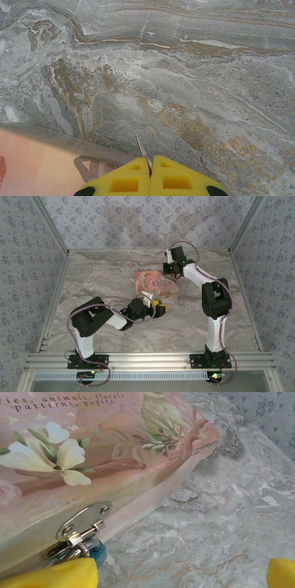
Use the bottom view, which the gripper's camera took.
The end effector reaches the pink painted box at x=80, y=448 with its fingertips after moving 3.5 cm to the left, 5.0 cm up and 0.7 cm forward.
